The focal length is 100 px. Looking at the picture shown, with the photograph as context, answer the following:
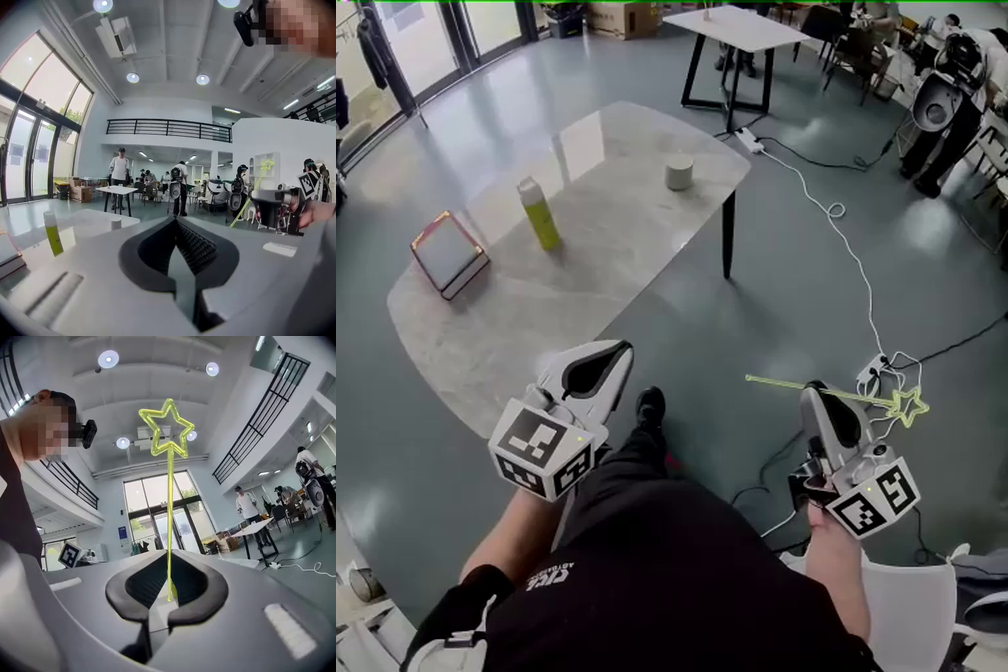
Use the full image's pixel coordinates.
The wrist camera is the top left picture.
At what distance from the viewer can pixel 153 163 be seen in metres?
7.038

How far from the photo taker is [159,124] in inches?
167.54

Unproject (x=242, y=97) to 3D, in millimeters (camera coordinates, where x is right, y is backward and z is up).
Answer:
(4268, -4129, 4152)

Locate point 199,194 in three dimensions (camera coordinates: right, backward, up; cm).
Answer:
(113.0, -335.7, -95.6)

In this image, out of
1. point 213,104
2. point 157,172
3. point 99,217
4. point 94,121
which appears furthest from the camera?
point 157,172

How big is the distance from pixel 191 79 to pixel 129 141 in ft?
14.616

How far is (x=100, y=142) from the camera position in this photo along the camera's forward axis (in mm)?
4030

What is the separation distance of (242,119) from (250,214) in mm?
3546

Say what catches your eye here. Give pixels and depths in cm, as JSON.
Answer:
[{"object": "cup", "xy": [116, 225], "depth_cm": 58.0}]

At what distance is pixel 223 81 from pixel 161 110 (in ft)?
12.526

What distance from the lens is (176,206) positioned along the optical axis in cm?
257.6

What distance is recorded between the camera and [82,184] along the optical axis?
2.855 m

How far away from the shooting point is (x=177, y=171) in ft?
8.157

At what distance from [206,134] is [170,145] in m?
1.797

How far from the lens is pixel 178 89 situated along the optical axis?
4252 millimetres

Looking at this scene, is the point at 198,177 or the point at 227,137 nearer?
the point at 227,137

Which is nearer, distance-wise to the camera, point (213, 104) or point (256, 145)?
point (256, 145)

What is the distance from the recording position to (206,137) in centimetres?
424.9
